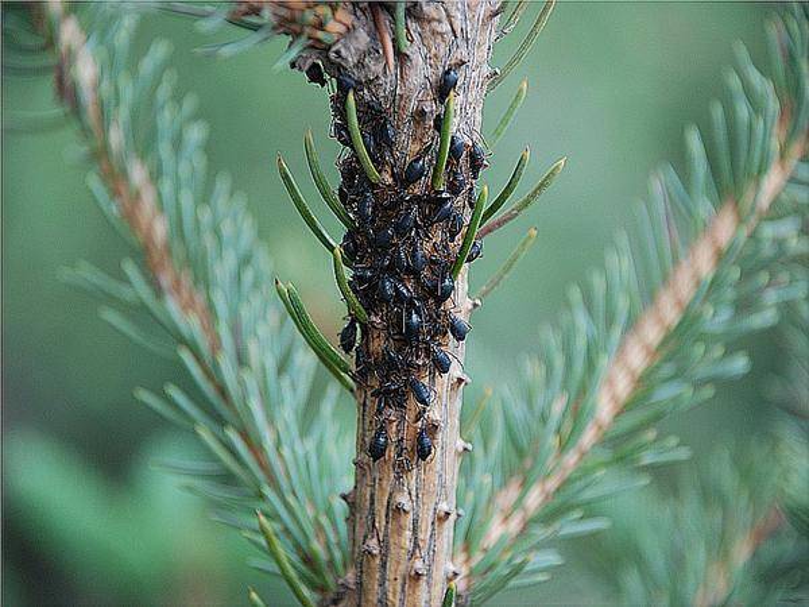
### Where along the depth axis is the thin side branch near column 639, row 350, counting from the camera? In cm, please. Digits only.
22.5

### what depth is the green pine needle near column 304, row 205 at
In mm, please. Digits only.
172

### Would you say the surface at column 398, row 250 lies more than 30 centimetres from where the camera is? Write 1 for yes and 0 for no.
0

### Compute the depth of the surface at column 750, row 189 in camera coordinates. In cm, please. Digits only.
22.8

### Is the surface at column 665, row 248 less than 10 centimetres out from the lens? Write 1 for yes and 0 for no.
0

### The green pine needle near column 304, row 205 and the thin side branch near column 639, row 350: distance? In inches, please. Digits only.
3.0

